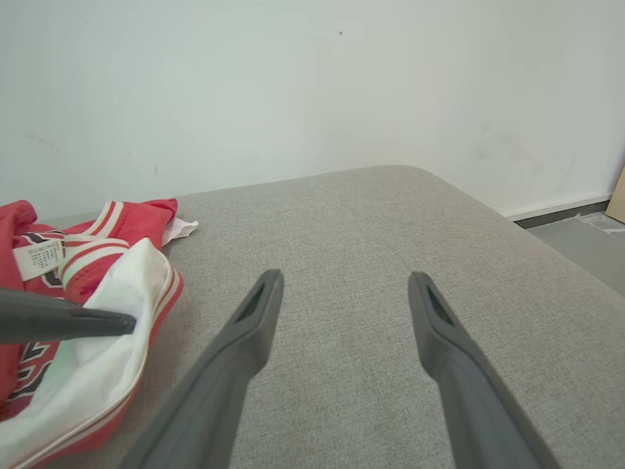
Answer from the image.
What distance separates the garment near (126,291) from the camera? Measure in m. roughly 0.186 meters
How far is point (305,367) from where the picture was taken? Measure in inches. roughly 8.3 inches
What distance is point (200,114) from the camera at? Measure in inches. roughly 23.7 inches
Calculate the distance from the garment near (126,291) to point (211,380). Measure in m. roughly 0.144 meters
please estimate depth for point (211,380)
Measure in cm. roughly 6.7 centimeters
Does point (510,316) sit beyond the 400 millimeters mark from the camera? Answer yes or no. no
